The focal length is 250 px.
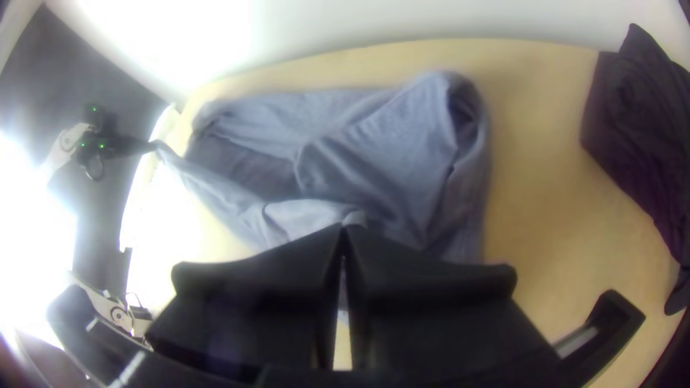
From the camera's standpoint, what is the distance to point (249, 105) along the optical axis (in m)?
0.43

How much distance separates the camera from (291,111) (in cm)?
37.2

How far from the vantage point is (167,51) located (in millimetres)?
721

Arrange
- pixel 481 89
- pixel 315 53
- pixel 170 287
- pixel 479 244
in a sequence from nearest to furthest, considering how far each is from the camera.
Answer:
pixel 479 244
pixel 481 89
pixel 170 287
pixel 315 53

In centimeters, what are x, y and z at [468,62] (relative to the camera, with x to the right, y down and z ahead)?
(15.7, -13.0, 26.7)

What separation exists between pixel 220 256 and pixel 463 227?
0.33m

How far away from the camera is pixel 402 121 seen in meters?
0.25

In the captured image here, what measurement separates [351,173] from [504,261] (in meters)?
0.17

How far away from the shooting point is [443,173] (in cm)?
20.8

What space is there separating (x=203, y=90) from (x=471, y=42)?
709 millimetres

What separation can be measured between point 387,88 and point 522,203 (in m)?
0.21

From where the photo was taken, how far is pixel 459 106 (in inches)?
8.70

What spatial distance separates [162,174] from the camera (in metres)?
0.57

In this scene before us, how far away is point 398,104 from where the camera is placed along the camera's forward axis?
0.838ft

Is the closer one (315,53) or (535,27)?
(535,27)

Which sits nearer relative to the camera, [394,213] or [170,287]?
[394,213]

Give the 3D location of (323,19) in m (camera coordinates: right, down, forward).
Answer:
(-0.047, -0.311, 0.460)

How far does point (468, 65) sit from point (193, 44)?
0.82m

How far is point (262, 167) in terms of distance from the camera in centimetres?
35.0

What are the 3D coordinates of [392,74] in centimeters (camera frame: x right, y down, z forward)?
(6.3, -12.3, 31.6)

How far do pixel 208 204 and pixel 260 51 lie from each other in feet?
1.54

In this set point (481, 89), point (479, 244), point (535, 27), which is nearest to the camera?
point (479, 244)

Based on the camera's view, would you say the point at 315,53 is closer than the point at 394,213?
No
